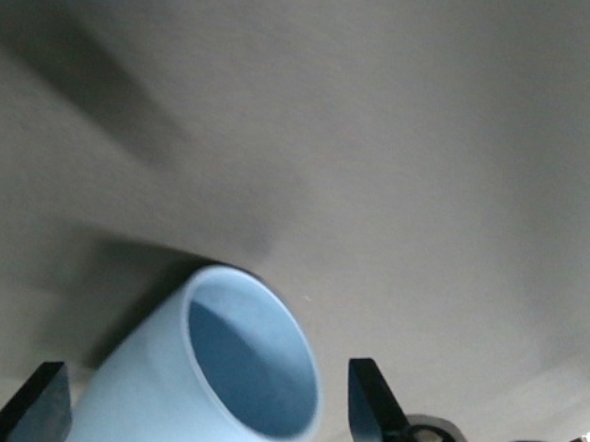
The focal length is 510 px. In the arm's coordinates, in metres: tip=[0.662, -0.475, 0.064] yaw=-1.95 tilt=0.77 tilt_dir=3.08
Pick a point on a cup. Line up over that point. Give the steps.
Cup: at (207, 391)
Where the gripper would land: (167, 241)
Error right in the image ≈ 0.000 m
Error up in the image ≈ -0.013 m
Image right, in the arm's axes = (cos(yaw), sin(yaw)) = (cos(-1.95), sin(-1.95)) = (-0.370, -0.929)
Image up, in the arm's axes = (-sin(yaw), cos(yaw)) = (0.929, -0.370)
Move = error right · image right + error up · image up = 0.000 · (-0.370, -0.929) + (-0.013) · (0.929, -0.370) = (-0.012, 0.005) m
Goal = tip + move = (0.662, -0.475) + (-0.012, 0.005) = (0.650, -0.470) m
Distance to move = √((-0.012)² + 0.005²) = 0.013 m
Lined up before moving (within 0.02 m)? 0.013 < 0.02, so yes
